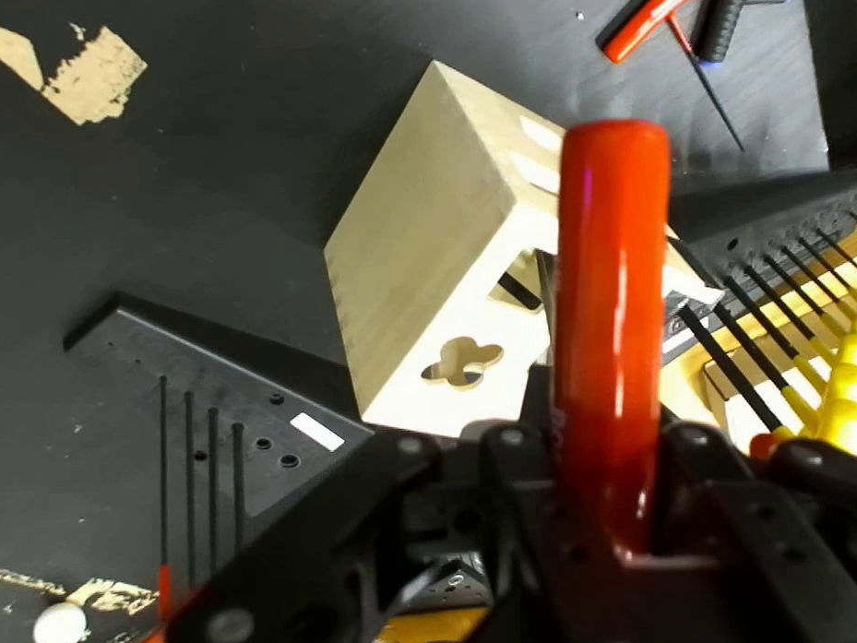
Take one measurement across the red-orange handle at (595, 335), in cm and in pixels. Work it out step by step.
Physical size ≈ 1.9 cm
Edges: (554, 334), (662, 338)
Size in the image = sqrt((662 - 554)^2 + (338 - 334)^2) = 108 px
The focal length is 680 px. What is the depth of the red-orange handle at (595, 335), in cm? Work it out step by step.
Distance from the camera = focal length * physical size / size in the image = 680 * 1.9 / 108 = 12.0 cm
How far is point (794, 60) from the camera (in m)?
0.431
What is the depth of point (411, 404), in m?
0.352
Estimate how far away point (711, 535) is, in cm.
9.7
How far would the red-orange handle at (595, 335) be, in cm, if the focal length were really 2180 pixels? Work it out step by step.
Distance from the camera = focal length * physical size / size in the image = 2180 * 1.9 / 108 = 38.4 cm
